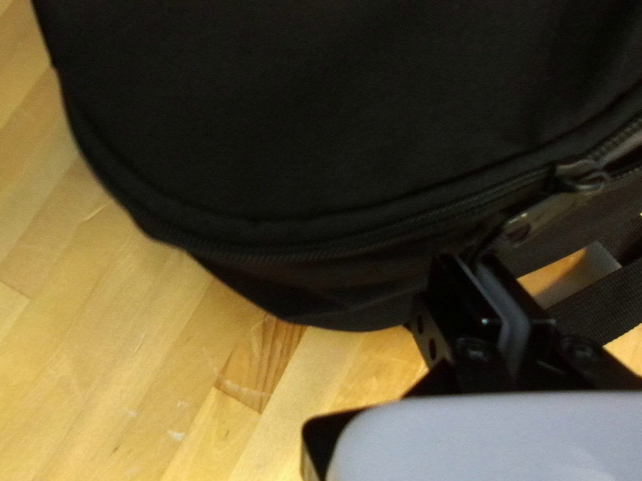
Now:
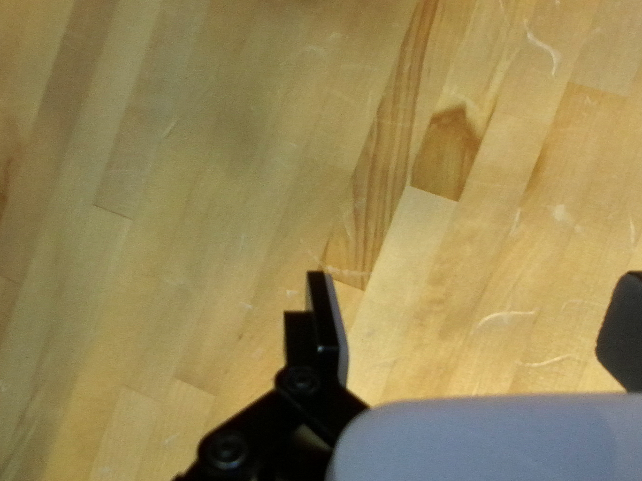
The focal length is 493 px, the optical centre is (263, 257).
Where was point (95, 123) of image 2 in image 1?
[20, 196]
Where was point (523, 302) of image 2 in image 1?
hidden
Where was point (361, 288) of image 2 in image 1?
[258, 410]
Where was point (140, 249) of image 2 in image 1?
[29, 332]
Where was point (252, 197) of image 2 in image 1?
[161, 294]
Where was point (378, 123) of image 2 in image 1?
hidden
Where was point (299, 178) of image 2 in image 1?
[213, 283]
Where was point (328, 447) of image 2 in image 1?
on the gripper
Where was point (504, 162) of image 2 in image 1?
hidden
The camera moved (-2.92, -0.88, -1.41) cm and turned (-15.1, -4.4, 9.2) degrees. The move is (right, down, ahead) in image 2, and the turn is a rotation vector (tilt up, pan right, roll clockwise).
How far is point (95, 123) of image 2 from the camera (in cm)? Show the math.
Match in image 1: (20, 196)
Lens distortion: small
With the camera's turn undone = (20, 196) rotated by (15.1, 4.4, -9.2) degrees = (36, 101)
Shift in x = 36 - 95 = -59 px
Pixels from centre = 36 - 263 = -227 px
Depth = (focal length · move right - pixels from centre · move ahead) / shift = (493 · (-2.92) - (-227) · (-1.41)) / (-59) = (-1439.56 - 320.07) / (-59) = -1759.63 / (-59) = 29.8 cm
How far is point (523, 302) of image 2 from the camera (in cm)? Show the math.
Match in image 1: hidden, so can't triangulate
Estimated depth ≈ 24.8 cm
